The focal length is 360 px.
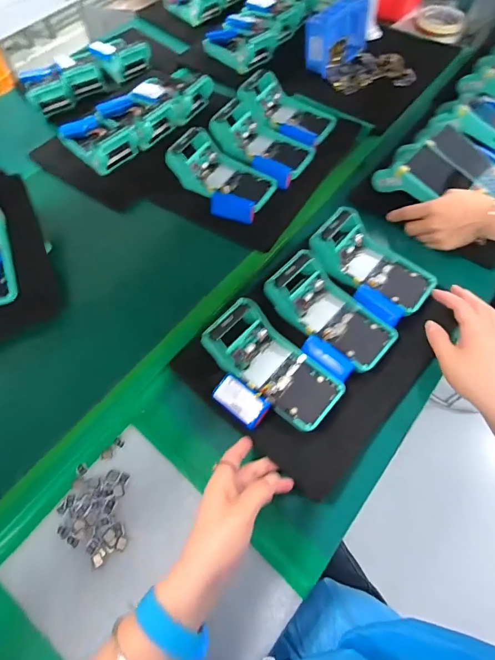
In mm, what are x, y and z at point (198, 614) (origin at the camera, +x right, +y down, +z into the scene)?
(-38, 225, 285)

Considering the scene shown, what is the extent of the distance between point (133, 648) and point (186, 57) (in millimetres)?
1053

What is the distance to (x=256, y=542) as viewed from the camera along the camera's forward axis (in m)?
0.373

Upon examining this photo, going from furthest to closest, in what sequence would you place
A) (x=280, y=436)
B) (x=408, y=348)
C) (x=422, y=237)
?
(x=422, y=237) → (x=408, y=348) → (x=280, y=436)

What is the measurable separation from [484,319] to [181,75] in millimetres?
805

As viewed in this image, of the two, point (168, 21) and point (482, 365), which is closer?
point (482, 365)

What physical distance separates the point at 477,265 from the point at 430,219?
4.49 inches

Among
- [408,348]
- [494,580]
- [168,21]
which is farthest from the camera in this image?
[168,21]

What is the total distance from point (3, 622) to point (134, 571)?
13.0 centimetres

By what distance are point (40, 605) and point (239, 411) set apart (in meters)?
0.275

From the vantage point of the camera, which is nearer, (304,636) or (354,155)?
(304,636)

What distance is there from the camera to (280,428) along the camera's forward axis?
0.425 meters

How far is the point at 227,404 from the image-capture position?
0.426 meters

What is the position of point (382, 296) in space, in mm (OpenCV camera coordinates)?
(183, -45, 486)

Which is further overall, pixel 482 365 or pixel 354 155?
pixel 354 155

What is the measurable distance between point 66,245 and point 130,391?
12.60 inches

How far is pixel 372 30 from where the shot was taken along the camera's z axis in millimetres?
808

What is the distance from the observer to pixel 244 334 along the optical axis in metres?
0.449

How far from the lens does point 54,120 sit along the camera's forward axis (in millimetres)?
776

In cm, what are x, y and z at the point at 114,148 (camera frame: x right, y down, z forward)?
(-23.0, -31.3, 62.1)

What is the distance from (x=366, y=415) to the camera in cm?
43.5

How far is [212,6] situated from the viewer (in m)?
0.896

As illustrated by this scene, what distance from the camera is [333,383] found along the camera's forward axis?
0.434 meters
